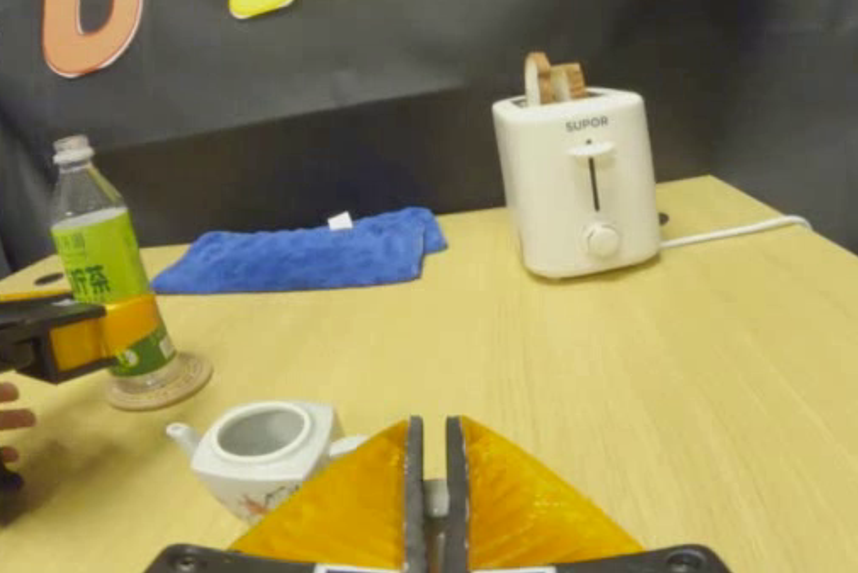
Panning a tight window horizontally from the bottle at (94,233) toward the toaster: is that a pan to the left or right? -> right
Which of the bottle at (94,233) or the toaster would a right-to-left scan of the image pass over second? -> the bottle
